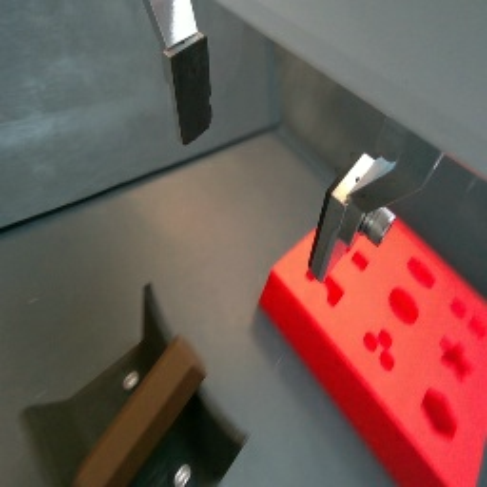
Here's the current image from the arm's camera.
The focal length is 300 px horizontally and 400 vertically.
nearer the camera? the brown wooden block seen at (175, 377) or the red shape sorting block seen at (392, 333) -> the brown wooden block
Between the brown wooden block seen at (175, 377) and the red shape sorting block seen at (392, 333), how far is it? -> roughly 0.243 meters
